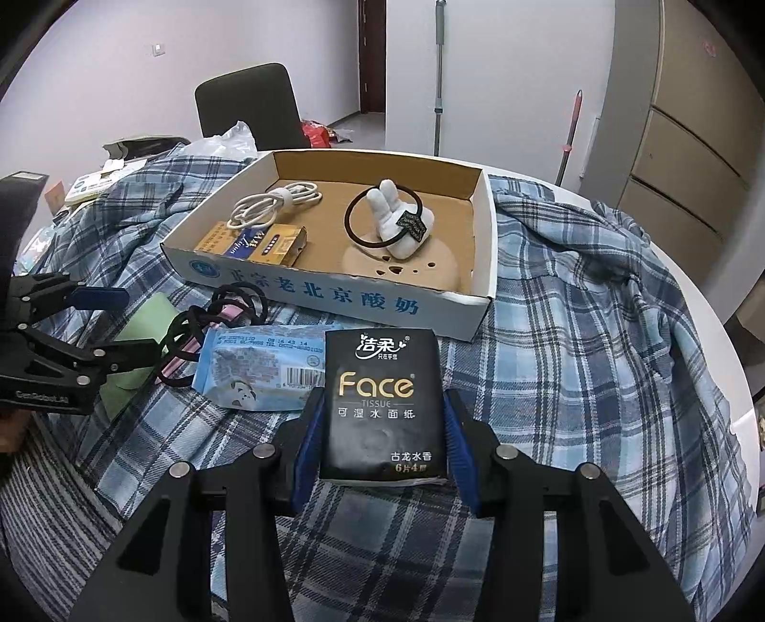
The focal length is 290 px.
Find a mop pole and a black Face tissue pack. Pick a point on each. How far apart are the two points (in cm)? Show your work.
Mop pole: pixel (440, 72), depth: about 88.3 cm
Black Face tissue pack: pixel (382, 405), depth: about 10.7 cm
Difference in the image plane: about 109.2 cm
Depth difference = 88.3 - 10.7 = 77.6 cm
Distance = sqrt(difference in the image plane^2 + depth difference^2) = sqrt(109.2^2 + 77.6^2) = 134.0 cm
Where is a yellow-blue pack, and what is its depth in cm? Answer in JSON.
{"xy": [261, 243], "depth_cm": 20.7}
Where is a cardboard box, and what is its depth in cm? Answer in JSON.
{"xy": [305, 286], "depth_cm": 16.9}
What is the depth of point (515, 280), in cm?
21.2
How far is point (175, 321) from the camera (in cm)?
14.6
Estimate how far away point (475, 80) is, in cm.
87.2
